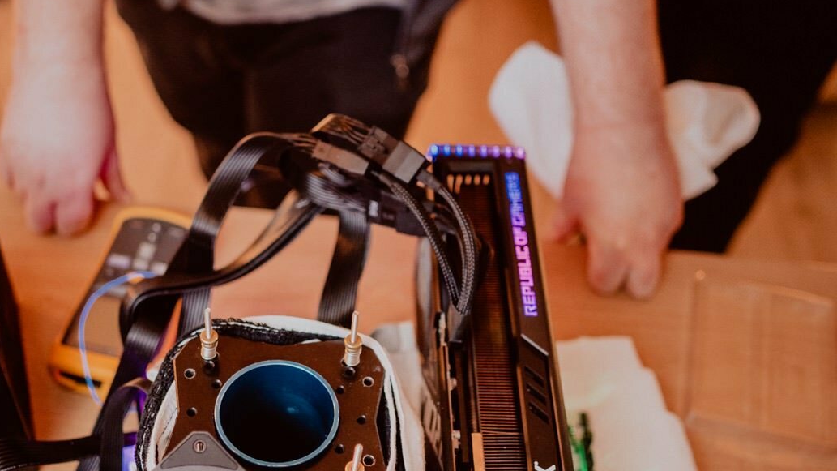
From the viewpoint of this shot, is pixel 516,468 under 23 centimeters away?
no
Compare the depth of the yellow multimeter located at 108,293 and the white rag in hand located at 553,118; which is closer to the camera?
the yellow multimeter
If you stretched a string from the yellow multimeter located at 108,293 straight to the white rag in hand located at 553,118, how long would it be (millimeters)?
391 millimeters
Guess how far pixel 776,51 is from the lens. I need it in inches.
43.4 inches
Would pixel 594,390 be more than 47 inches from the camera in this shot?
no
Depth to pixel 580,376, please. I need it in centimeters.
74.2 centimeters
